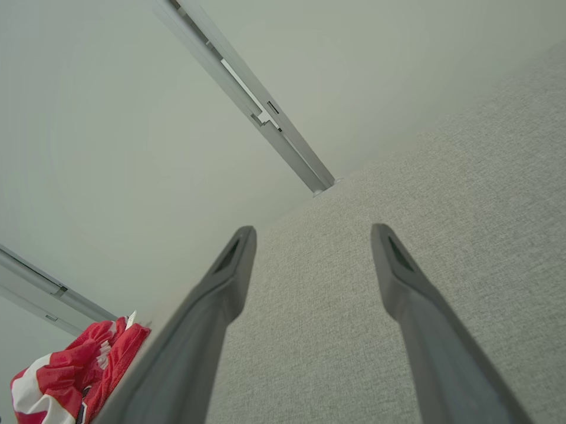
Input: Estimate how far from the lens the surface at (404,377) is. [mm] Use a full sentence.
Output: The z-distance from the camera to the surface at (404,377) is 187 mm.
Input: Estimate how far from the lens the surface at (65,142) is. [mm] Use a full sentence.
Output: The z-distance from the camera to the surface at (65,142) is 802 mm.
Input: Estimate how far from the lens the surface at (183,113) is. [mm] Use a full sentence.
Output: The z-distance from the camera to the surface at (183,113) is 728 mm.
Input: Estimate how far from the lens the surface at (3,89) is. [mm] Use a full sentence.
Output: The z-distance from the camera to the surface at (3,89) is 739 mm.
Input: Estimate how far from the lens the surface at (192,132) is. [mm] Use a full sentence.
Output: The z-distance from the camera to the surface at (192,132) is 752 mm.
Input: Estimate how far from the lens the surface at (57,248) is. [mm] Use a full sentence.
Output: The z-distance from the camera to the surface at (57,248) is 1026 mm.
Input: Give me the range from the camera to the surface at (167,277). [mm] Use a full sentence.
Output: The distance between the lens and the surface at (167,277) is 1057 mm.
